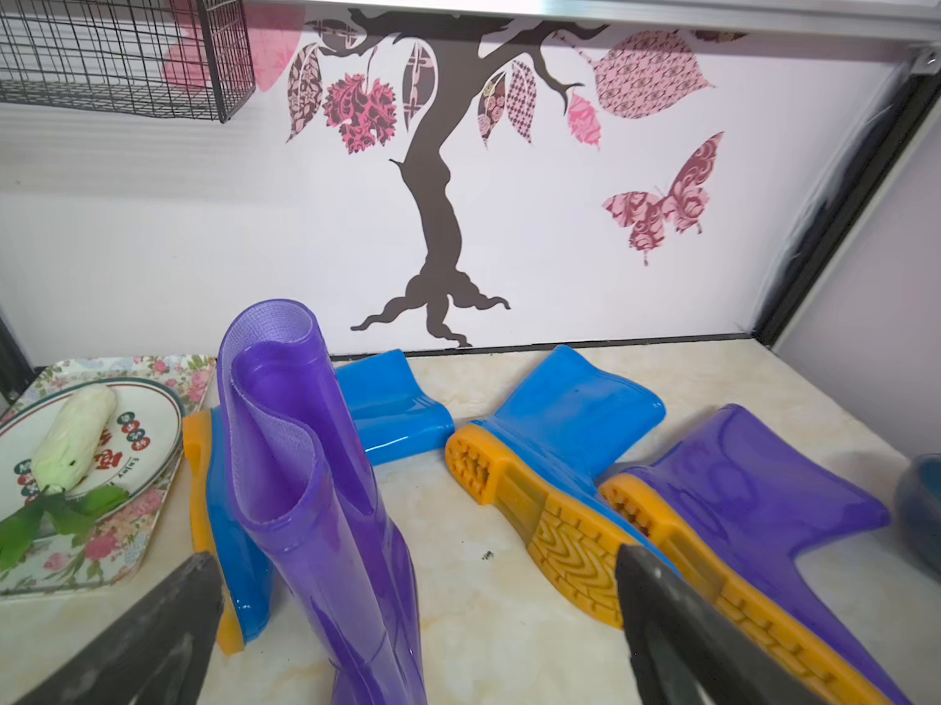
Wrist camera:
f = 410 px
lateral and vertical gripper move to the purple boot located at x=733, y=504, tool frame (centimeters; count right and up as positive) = 31.5, -22.1
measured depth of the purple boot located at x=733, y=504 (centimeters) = 40.0
